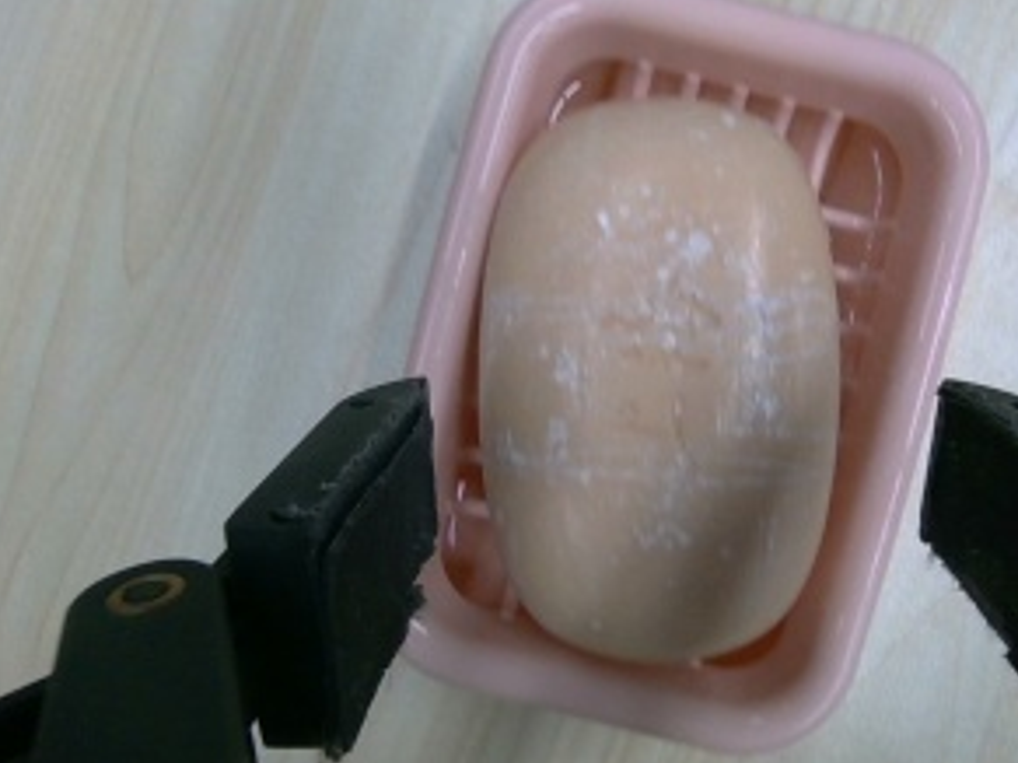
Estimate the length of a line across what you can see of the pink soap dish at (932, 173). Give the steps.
Physical span: about 12.1 cm
Opposite edges: (588, 716), (764, 9)
Apparent span = sqrt((764 - 588)^2 + (716 - 9)^2) = 729 px
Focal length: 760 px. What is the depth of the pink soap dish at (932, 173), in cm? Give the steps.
Depth = focal length * physical span / apparent span = 760 * 12.1 / 729 = 12.6 cm
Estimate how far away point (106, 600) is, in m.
0.065
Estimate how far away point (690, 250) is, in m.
0.112
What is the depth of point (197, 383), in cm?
15.7
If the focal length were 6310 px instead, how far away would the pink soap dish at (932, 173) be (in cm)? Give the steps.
Depth = focal length * physical span / apparent span = 6310 * 12.1 / 729 = 104.7 cm
